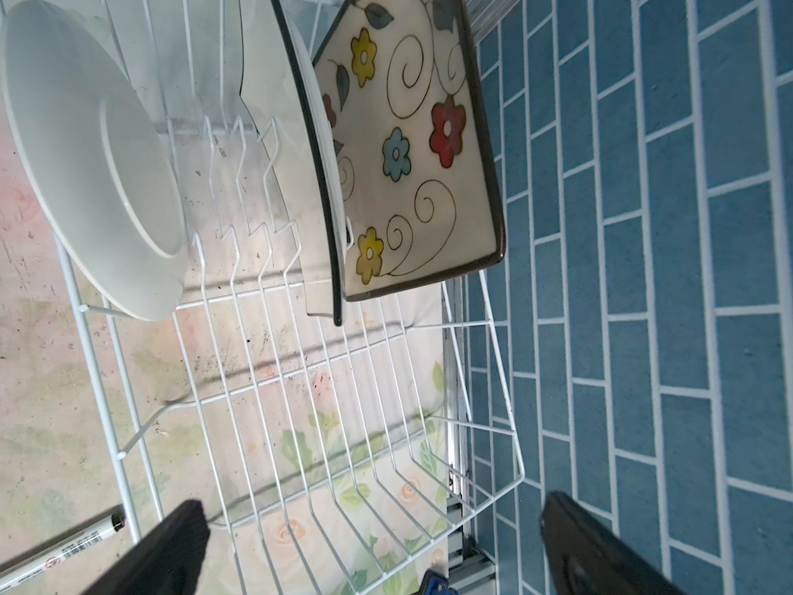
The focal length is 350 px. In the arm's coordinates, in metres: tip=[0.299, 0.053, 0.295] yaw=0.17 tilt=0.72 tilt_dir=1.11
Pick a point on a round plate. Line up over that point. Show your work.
Round plate: pixel (91, 152)
Where the gripper would land: (235, 396)
Offset right in the image ≈ -0.093 m
Offset up in the image ≈ 0.140 m
Image right, in the arm's axes = (cos(yaw), sin(yaw)) = (cos(0.17), sin(0.17)) = (0.986, 0.169)
Image up, in the arm's axes = (-sin(yaw), cos(yaw)) = (-0.169, 0.986)
Move = offset right * image right + offset up * image up = -0.093 * (0.986, 0.169) + 0.140 * (-0.169, 0.986) = (-0.115, 0.122) m
Goal = tip + move = (0.299, 0.053) + (-0.115, 0.122) = (0.184, 0.175) m
Length of the move = sqrt((-0.115)^2 + 0.122^2) = 0.168 m
Already lined up (within 0.02 m)? 0.168 >= 0.02, so no
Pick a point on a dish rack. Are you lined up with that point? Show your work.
Dish rack: pixel (294, 385)
Where the gripper would land: (235, 396)
Offset right in the image ≈ 0.060 m
Offset up in the image ≈ 0.008 m
Image right, in the arm's axes = (cos(yaw), sin(yaw)) = (cos(0.17), sin(0.17)) = (0.986, 0.169)
Image up, in the arm's axes = (-sin(yaw), cos(yaw)) = (-0.169, 0.986)
Move = offset right * image right + offset up * image up = 0.060 * (0.986, 0.169) + 0.008 * (-0.169, 0.986) = (0.058, 0.018) m
Goal = tip + move = (0.299, 0.053) + (0.058, 0.018) = (0.357, 0.071) m
Length of the move = sqrt(0.058^2 + 0.018^2) = 0.061 m
Lined up (within 0.02 m)? 0.061 >= 0.02, so no
